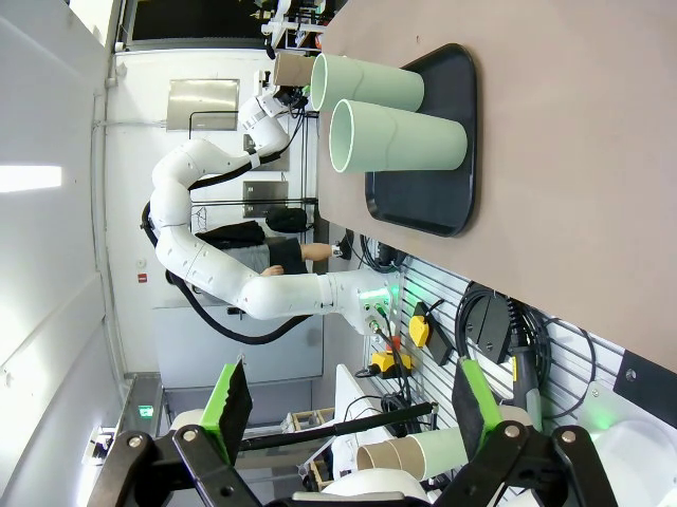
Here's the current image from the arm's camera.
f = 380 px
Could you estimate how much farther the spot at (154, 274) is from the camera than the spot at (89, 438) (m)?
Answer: 1.34 meters
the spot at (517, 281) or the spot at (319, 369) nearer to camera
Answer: the spot at (517, 281)
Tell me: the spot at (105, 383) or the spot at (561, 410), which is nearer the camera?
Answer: the spot at (561, 410)
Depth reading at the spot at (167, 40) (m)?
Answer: 3.74 meters
